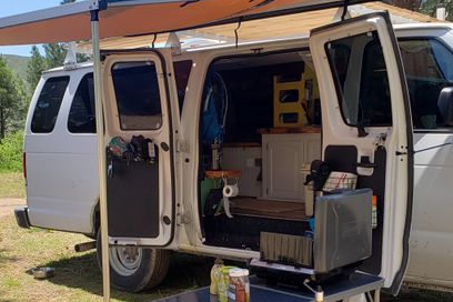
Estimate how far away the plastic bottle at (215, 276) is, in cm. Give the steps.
Endpoints: (218, 258), (212, 295)
True span ~ 17.6 cm
Span in the image = sqrt((218 - 212)**2 + (295 - 258)**2) = 37 px
Focal length ~ 660 px
Depth = focal length * true span / span in the image = 660 * 17.6 / 37 = 313.9 cm
